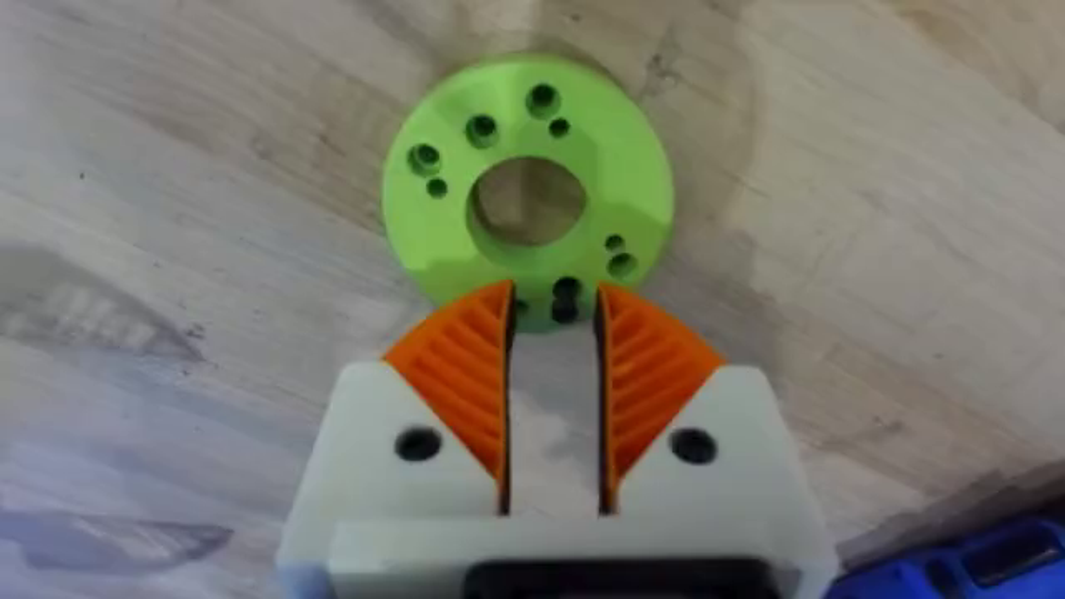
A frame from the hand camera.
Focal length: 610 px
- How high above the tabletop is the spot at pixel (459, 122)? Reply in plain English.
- Measured up from the tabletop, the spot at pixel (459, 122) is at 0.8 in.
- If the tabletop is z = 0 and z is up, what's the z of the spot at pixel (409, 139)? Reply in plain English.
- The spot at pixel (409, 139) is 0.8 in above the tabletop.
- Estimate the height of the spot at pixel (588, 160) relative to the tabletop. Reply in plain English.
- Relative to the tabletop, the height of the spot at pixel (588, 160) is 0.8 in.
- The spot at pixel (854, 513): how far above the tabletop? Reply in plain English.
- The spot at pixel (854, 513) is 0.0 in above the tabletop.
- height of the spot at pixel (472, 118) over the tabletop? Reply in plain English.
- Measured up from the tabletop, the spot at pixel (472, 118) is at 0.8 in.
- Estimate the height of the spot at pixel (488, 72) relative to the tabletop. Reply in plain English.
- The spot at pixel (488, 72) is 0.7 in above the tabletop.
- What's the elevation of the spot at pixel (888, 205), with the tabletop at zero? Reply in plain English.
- Measured up from the tabletop, the spot at pixel (888, 205) is at 0.0 in.
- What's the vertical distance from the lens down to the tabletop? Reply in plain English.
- The camera is 7.8 in above the tabletop.
